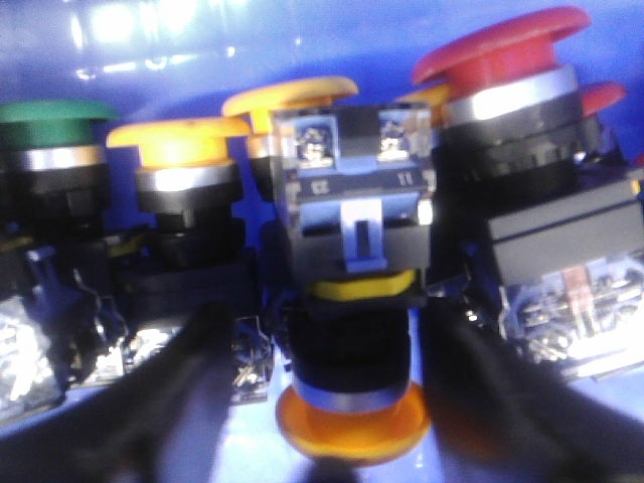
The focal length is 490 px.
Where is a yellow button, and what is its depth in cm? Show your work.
Location: (314, 91)
Edges: (243, 115), (357, 87)
Size in the image = √((357 − 243)² + (115 − 87)²) = 117 px
Physical size ≈ 3.1 cm
Depth = focal length × physical size / size in the image = 490 × 3.1 / 117 = 13.0 cm
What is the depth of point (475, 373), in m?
0.086
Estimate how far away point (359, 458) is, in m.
0.110
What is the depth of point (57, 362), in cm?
10.7
